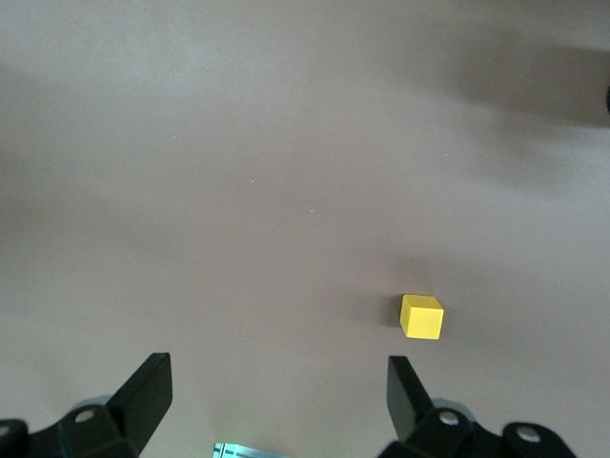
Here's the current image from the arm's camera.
the yellow block width (real): 6 cm.
